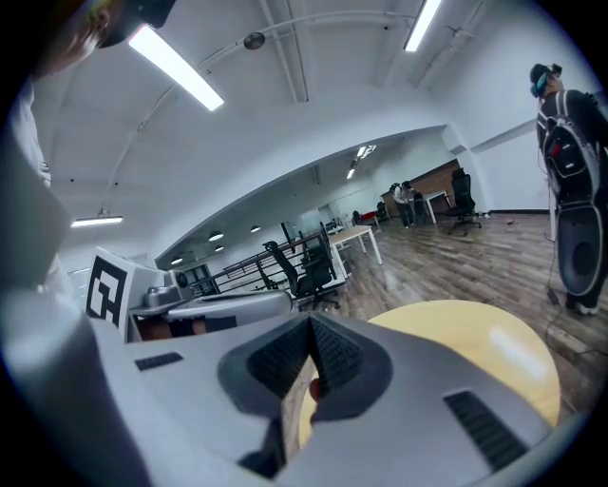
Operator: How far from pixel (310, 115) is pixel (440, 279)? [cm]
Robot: 329.4 cm
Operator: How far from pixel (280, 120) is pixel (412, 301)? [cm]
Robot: 348.5 cm
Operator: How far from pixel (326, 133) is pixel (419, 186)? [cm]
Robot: 405.3 cm
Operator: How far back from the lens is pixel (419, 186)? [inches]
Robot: 162.1 in
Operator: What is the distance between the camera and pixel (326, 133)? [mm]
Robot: 2202 mm
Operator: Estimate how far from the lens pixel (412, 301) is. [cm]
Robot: 129.6 cm
